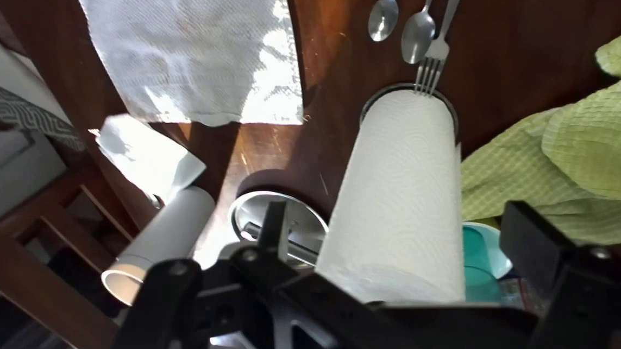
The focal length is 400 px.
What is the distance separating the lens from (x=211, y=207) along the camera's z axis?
0.708 metres

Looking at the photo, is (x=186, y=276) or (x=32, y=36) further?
(x=32, y=36)

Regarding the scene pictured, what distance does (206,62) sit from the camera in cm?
53.0

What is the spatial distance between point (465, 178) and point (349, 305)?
452 millimetres

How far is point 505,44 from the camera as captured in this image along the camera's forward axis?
0.424 m

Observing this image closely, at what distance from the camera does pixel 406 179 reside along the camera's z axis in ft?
1.117

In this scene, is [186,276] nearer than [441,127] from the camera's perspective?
Yes

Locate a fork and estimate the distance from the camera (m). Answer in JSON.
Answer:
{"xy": [432, 61], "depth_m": 0.450}

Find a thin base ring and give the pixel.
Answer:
(370, 102)

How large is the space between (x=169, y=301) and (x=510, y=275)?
59.0cm

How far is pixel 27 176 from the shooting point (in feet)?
5.948

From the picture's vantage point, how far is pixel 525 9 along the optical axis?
398 millimetres

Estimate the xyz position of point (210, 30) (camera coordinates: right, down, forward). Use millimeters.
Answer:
(-125, -180, 500)

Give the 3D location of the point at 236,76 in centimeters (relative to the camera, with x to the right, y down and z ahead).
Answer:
(-9.9, -13.1, 53.3)

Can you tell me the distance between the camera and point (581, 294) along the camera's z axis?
88mm

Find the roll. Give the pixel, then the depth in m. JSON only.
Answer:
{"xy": [399, 199], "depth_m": 0.320}

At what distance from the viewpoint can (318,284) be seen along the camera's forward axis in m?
0.094

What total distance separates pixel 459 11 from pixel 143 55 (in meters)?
0.410

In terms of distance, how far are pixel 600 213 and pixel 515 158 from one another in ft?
0.492
